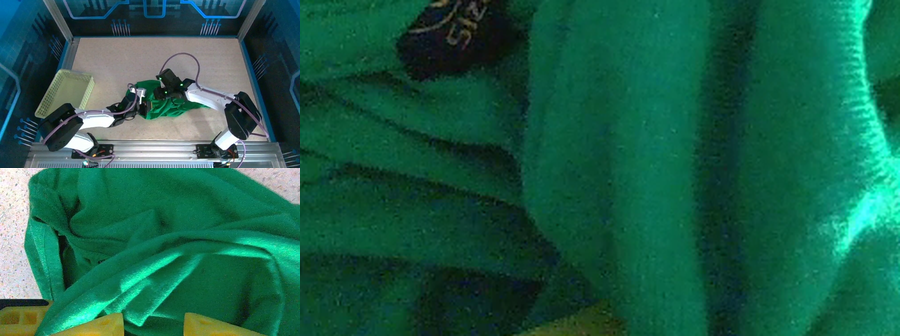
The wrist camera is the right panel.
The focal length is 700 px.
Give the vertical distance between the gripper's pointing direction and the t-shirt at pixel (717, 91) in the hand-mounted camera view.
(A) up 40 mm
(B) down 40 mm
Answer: (A) up 40 mm
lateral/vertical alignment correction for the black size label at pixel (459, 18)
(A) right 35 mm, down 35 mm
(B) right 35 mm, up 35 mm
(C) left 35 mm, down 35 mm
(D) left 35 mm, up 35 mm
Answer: (D) left 35 mm, up 35 mm
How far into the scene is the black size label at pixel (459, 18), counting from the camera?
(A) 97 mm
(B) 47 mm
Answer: (A) 97 mm
